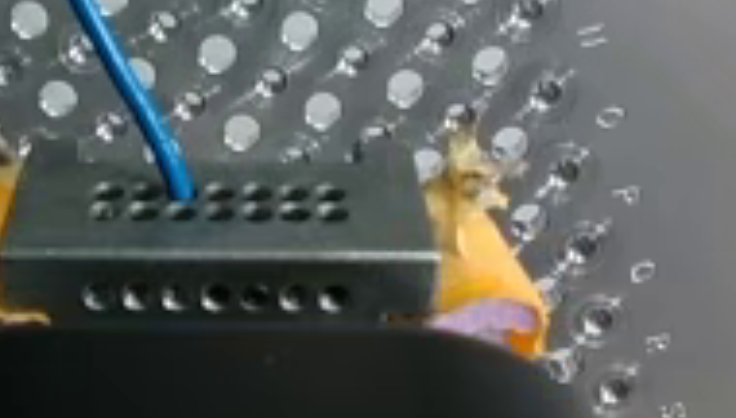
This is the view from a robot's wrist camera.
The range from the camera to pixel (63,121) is 27.4 centimeters.
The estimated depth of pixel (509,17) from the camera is 27.6 centimeters.
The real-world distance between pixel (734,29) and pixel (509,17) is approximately 5.7 centimeters.
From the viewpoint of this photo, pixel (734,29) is 29.3 centimeters away.
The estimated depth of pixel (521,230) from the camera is 30.0 centimeters.
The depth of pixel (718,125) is 30.3 centimeters.
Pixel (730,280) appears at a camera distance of 32.2 centimeters.
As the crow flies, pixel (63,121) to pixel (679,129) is 15.2 centimeters.
